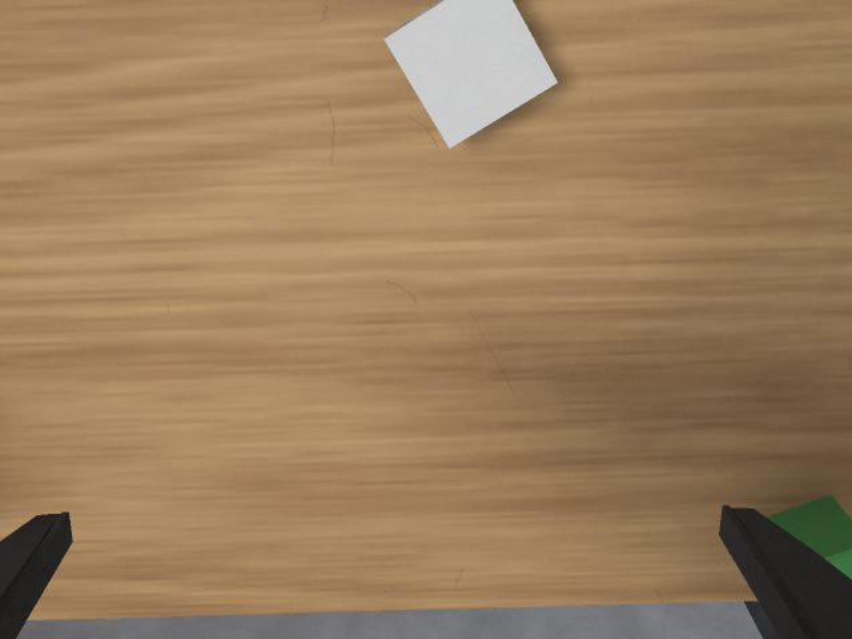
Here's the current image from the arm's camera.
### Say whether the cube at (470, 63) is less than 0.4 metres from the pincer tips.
Yes

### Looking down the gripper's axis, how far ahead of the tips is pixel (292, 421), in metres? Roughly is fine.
~0.23 metres

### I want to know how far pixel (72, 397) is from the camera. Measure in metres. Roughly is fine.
~0.38 metres

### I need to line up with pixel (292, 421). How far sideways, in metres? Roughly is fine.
Left 0.04 metres

